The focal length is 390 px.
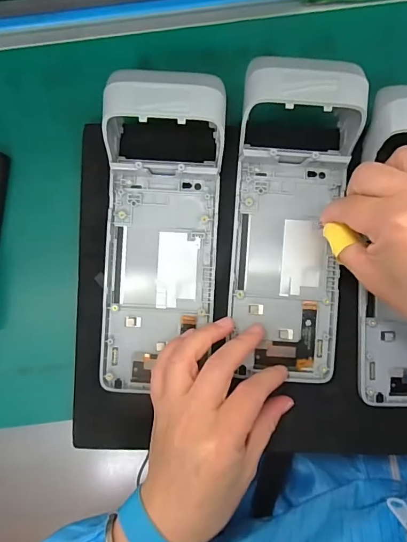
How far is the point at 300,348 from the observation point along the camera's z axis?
0.292m

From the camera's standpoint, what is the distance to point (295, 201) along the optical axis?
11.53 inches

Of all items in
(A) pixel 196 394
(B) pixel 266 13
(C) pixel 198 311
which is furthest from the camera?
(B) pixel 266 13

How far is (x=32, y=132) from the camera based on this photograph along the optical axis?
316mm

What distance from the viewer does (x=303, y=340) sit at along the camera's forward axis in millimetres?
291

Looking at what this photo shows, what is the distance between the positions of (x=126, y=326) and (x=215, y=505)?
13.1 cm

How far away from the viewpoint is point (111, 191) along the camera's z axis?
0.292 meters

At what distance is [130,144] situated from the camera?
0.988ft

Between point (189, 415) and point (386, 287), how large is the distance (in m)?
0.143

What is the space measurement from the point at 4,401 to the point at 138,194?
198mm

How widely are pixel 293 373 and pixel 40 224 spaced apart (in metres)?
0.229

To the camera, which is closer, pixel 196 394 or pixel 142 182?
pixel 196 394

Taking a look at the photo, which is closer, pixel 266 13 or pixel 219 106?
pixel 219 106

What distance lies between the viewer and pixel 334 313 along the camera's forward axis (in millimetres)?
293

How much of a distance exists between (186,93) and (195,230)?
0.307 feet

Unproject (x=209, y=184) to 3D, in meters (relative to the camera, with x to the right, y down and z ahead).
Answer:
(0.004, -0.065, 0.297)

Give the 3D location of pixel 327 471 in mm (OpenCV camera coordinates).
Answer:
(110, 180, 352)

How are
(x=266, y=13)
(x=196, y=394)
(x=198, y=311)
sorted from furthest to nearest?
(x=266, y=13) > (x=198, y=311) > (x=196, y=394)

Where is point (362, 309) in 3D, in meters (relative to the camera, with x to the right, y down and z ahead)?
(0.118, 0.028, 0.292)

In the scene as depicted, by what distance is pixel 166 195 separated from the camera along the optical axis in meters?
0.295

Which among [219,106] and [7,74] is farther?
[7,74]

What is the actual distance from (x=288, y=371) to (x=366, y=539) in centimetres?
10.7

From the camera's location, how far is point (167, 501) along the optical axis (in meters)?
0.246
